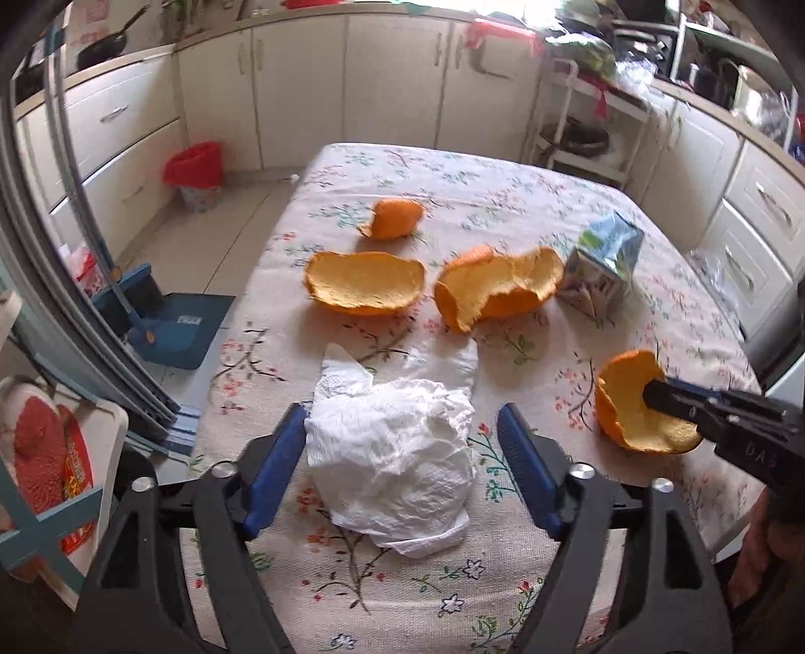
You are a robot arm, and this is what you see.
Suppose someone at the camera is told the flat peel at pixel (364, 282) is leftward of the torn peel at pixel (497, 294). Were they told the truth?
yes
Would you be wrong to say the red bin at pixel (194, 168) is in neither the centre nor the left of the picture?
yes
